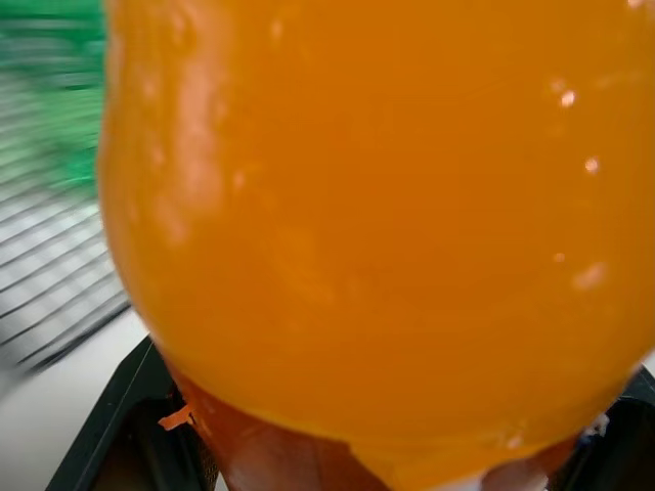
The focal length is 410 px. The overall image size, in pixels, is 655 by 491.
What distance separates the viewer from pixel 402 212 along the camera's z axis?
0.094 metres

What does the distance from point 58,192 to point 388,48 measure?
21.0 centimetres

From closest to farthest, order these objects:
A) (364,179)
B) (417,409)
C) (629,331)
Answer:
1. (417,409)
2. (629,331)
3. (364,179)

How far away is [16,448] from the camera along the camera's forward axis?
0.486 feet

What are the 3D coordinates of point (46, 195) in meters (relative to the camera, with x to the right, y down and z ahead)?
(-0.158, -0.029, 0.225)

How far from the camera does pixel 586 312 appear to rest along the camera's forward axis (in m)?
0.076

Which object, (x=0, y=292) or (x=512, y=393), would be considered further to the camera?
(x=0, y=292)

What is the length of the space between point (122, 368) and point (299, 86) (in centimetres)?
8.2

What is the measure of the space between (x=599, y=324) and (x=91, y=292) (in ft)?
0.668

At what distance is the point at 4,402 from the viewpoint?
15.7 cm

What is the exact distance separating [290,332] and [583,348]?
48mm

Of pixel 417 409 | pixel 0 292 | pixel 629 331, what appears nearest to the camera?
pixel 417 409

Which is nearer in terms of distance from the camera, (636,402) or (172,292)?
(636,402)

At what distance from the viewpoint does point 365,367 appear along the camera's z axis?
0.056 metres

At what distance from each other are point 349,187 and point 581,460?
70mm

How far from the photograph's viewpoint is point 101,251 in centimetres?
21.0

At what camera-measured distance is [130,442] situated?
61 millimetres

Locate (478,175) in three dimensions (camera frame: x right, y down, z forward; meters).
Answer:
(0.038, -0.018, 0.100)

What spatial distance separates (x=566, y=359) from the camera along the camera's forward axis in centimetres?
6.2

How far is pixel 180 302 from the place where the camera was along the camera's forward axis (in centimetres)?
7.6

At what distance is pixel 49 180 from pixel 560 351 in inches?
10.45

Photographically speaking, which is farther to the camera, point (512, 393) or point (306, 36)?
point (306, 36)

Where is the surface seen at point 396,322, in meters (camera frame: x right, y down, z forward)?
(0.010, 0.011, 0.061)
